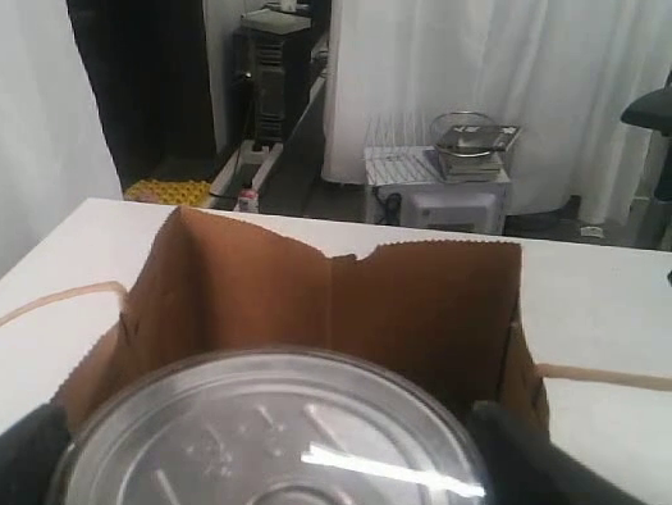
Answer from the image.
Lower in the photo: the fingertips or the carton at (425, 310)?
The fingertips are lower in the photo.
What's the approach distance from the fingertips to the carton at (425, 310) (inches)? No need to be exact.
Estimated 5 in.
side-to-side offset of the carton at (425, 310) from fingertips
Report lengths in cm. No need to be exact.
Roughly 6 cm to the right.
